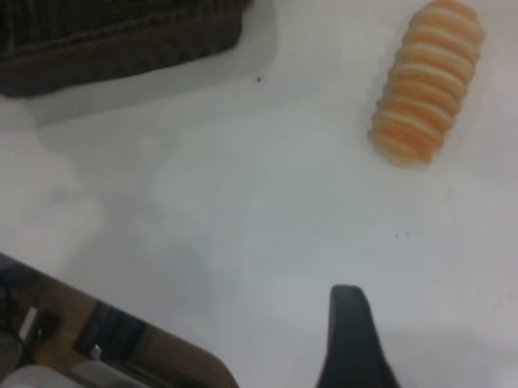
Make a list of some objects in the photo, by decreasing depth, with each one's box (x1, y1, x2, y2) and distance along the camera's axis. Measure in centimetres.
1. dark brown woven basket: [0, 0, 249, 97], 39.3 cm
2. orange spiral bread roll: [371, 0, 485, 164], 39.2 cm

